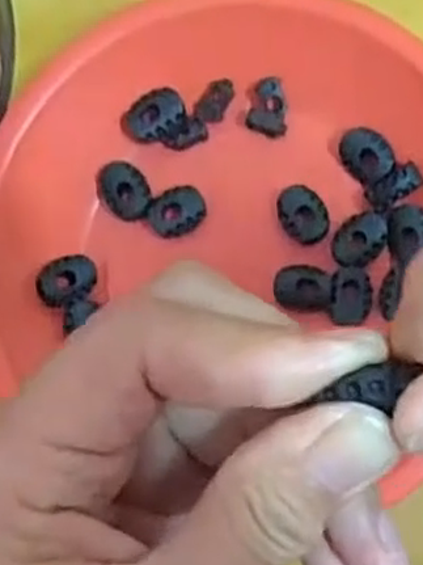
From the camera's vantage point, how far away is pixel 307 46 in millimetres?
335

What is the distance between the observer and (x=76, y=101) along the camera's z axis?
0.339 meters

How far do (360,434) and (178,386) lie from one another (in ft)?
0.112

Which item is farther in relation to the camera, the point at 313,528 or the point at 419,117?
the point at 419,117

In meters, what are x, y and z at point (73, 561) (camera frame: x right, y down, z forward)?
(-0.025, 0.051, 0.158)

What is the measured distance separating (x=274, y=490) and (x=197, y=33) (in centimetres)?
22.4

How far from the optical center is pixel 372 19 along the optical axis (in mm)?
327

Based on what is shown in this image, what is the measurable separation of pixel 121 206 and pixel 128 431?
19.3 cm

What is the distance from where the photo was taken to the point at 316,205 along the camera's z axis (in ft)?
1.088

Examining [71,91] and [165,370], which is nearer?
[165,370]

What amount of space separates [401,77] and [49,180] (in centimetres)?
13.5

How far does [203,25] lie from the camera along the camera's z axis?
1.114 feet

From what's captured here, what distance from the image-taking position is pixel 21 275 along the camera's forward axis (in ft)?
1.098

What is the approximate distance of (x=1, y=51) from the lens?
35.3cm

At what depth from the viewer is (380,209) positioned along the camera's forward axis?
331mm

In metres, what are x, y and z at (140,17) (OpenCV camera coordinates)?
(-0.026, -0.097, 0.341)

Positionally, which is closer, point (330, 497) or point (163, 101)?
point (330, 497)

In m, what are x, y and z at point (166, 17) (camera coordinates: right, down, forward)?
(-0.016, -0.097, 0.340)

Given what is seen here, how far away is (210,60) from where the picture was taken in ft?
1.121

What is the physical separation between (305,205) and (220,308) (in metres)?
0.165

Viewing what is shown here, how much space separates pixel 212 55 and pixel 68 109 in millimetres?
57
